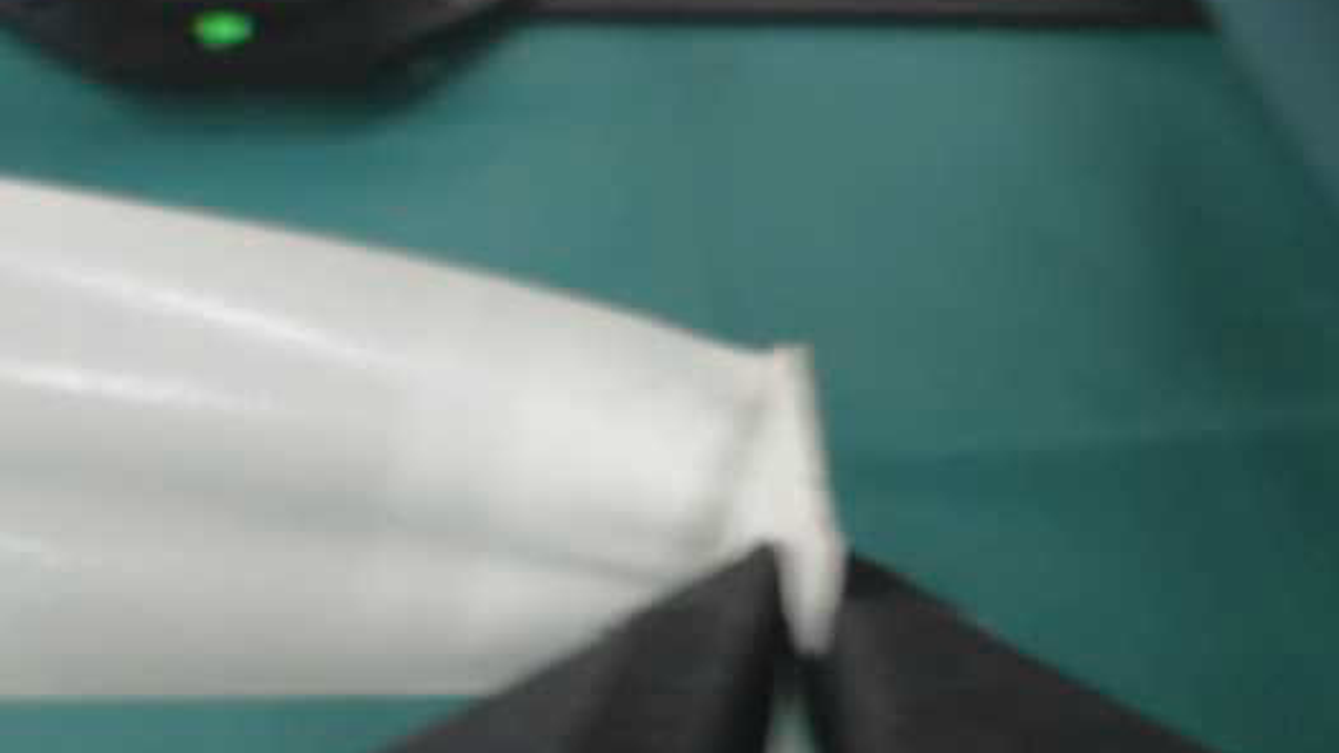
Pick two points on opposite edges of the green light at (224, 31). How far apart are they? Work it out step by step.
True span ≈ 2.0 cm
Edges: (189, 31), (255, 31)
Span in pixels = 255 - 189 = 66 px
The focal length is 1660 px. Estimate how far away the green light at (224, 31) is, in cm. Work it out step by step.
Depth = focal length · true span / span in pixels = 1660 · 2.0 / 66 = 50.3 cm
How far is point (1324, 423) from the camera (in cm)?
47.1
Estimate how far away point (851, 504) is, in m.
0.429
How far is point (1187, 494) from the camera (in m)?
0.446
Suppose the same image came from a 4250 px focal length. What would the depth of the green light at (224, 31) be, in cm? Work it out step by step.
Depth = focal length · true span / span in pixels = 4250 · 2.0 / 66 = 128.8 cm
